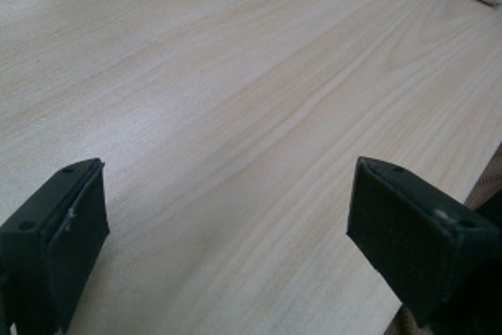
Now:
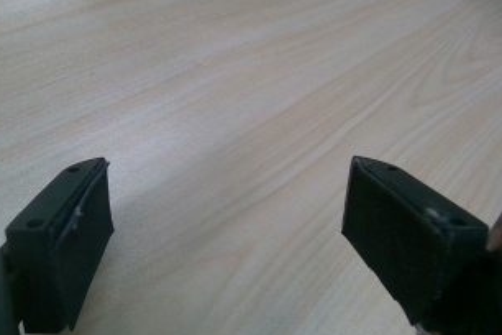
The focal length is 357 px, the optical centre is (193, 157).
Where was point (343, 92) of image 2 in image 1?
[313, 61]
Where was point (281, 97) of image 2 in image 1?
[245, 71]
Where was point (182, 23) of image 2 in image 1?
[135, 0]
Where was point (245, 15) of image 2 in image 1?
out of view
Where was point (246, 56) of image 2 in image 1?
[207, 30]
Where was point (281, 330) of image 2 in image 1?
[252, 313]
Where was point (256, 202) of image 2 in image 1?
[222, 183]
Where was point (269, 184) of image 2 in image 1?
[235, 163]
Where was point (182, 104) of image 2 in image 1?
[138, 86]
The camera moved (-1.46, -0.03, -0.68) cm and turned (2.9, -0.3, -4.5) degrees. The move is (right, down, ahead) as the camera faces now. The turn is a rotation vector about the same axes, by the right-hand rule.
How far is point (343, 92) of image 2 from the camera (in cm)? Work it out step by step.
Match in image 1: (313, 61)
Lens distortion: small
With the camera's turn undone = (313, 61) rotated by (-2.9, 0.3, 4.5) degrees = (320, 90)
Shift in x = 320 - 343 = -23 px
Pixels from centre = 320 - 193 = 127 px
Depth = (focal length × move right - pixels from centre × move ahead) / shift = (357 × (-1.46) - 127 × (-0.68)) / (-23) = (-521.22 - (-86.36)) / (-23) = -434.86 / (-23) = 18.9 cm
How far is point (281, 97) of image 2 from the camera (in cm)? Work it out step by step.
Match in image 1: (245, 71)
Lens distortion: small
With the camera's turn undone = (245, 71) rotated by (-2.9, 0.3, 4.5) degrees = (252, 94)
Shift in x = 252 - 281 = -29 px
Pixels from centre = 252 - 193 = 59 px
Depth = (focal length × move right - pixels from centre × move ahead) / shift = (357 × (-1.46) - 59 × (-0.68)) / (-29) = (-521.22 - (-40.12)) / (-29) = -481.1 / (-29) = 16.6 cm
